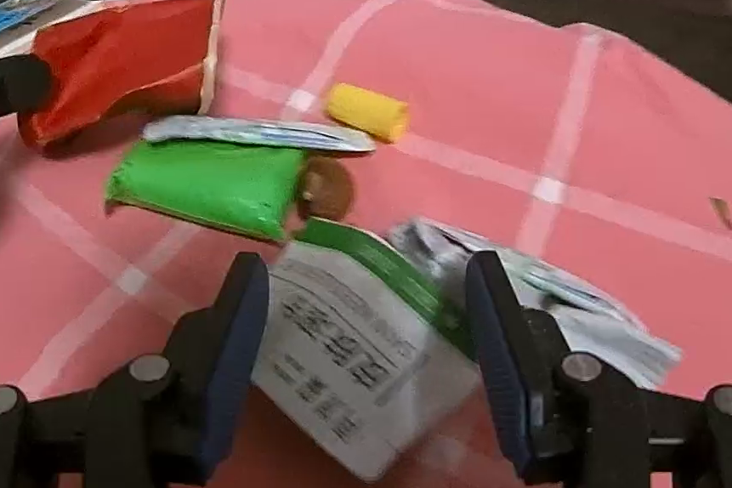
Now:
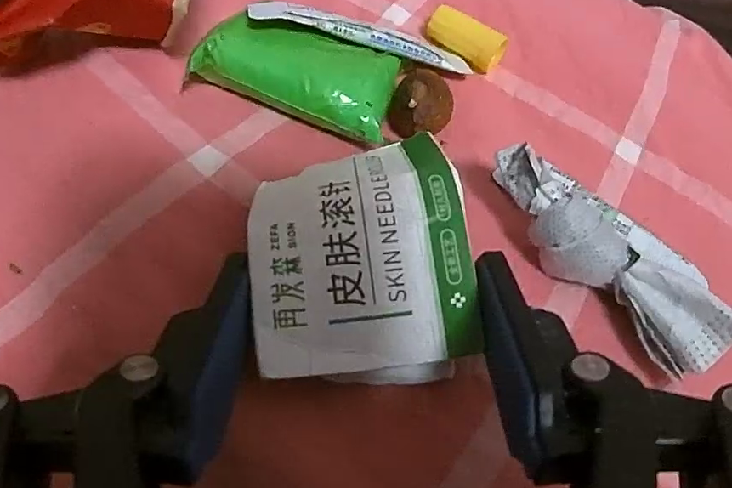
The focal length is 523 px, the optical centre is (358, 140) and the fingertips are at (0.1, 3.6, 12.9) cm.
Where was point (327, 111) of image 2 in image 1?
[229, 218]
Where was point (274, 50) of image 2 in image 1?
[174, 167]
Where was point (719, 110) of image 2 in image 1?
[648, 120]
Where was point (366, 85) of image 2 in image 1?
[263, 185]
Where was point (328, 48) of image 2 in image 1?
[224, 155]
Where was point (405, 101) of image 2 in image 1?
[302, 194]
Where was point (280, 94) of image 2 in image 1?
[185, 208]
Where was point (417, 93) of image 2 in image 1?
[312, 183]
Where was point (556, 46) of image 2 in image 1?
[464, 96]
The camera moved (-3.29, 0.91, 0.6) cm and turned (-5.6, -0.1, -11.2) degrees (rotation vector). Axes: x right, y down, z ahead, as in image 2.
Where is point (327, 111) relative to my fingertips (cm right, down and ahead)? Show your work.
Same point in image 1: (229, 218)
Lens distortion: small
Without the rotation = (229, 218) rotated by (5.6, 0.1, 11.2) degrees = (223, 140)
Parallax in x = 223 − 327 = -104 px
Pixels from centre = 223 − 358 = -135 px
Depth = (focal length × move right − pixels from centre × move ahead) ÷ parallax = (523 × (-3.29) − (-135) × 0.6) ÷ (-104) = (-1720.67 − (-81)) ÷ (-104) = -1639.67 ÷ (-104) = 15.8 cm
Right of the camera = (x − centre x) × depth ÷ focal length = (327 − 358) × 15.8 ÷ 523 = -0.9 cm
Down from the camera = (y − centre y) × depth ÷ focal length = (111 − 140) × 15.8 ÷ 523 = -0.9 cm
From the fingertips = (right, down, depth) − fingertips = (-0.9, -0.9, 15.8) − (0.1, 3.6, 12.9) = (-1.0, -4.5, 2.9) cm
Between the fingers? no
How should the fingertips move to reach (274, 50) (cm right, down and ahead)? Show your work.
Same point in image 1: (174, 167)
Lens distortion: small
Without the rotation = (174, 167) rotated by (5.6, 0.1, 11.2) degrees = (178, 80)
Parallax in x = 178 − 274 = -96 px
Pixels from centre = 178 − 358 = -180 px
Depth = (focal length × move right − pixels from centre × move ahead) ÷ parallax = (523 × (-3.29) − (-180) × 0.6) ÷ (-96) = (-1720.67 − (-108)) ÷ (-96) = -1612.67 ÷ (-96) = 16.8 cm
Right of the camera = (x − centre x) × depth ÷ focal length = (274 − 358) × 16.8 ÷ 523 = -2.7 cm
Down from the camera = (y − centre y) × depth ÷ focal length = (50 − 140) × 16.8 ÷ 523 = -2.9 cm
From the fingertips = (right, down, depth) − fingertips = (-2.7, -2.9, 16.8) − (0.1, 3.6, 12.9) = (-2.8, -6.5, 3.9) cm
Between the fingers? no
